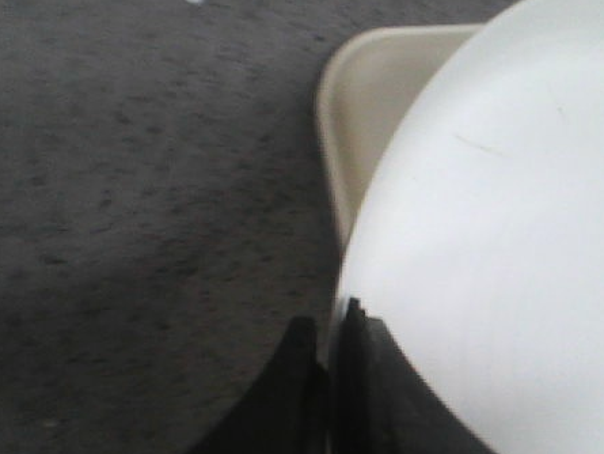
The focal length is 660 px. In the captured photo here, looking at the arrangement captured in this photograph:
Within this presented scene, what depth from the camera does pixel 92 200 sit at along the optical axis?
21.8 cm

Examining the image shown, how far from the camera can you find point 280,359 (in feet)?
0.348

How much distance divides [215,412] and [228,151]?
0.088m

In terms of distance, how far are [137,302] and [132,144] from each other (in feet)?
0.172

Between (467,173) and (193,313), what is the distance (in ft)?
0.345

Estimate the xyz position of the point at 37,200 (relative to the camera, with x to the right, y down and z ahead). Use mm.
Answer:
(-82, -8, 213)

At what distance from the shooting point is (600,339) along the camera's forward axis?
0.556ft

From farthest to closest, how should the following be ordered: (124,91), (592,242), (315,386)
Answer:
(124,91), (592,242), (315,386)

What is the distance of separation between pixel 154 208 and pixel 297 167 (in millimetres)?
53

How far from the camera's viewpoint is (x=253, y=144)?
23.9 cm

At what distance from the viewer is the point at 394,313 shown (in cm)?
15.2

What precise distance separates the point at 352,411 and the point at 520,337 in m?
0.076

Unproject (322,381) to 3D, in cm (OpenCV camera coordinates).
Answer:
(0.4, 2.6, 11.5)

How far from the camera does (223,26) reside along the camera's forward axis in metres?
0.245

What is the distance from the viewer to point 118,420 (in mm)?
206

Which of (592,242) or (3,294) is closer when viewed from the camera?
(592,242)

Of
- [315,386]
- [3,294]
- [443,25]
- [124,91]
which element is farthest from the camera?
[443,25]

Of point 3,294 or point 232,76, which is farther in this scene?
point 232,76

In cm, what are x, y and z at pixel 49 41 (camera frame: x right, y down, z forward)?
(-8.3, -6.1, 22.5)

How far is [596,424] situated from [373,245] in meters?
0.077

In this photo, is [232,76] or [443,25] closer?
[232,76]

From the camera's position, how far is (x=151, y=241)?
22.1cm

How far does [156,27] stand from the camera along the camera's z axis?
0.237 m
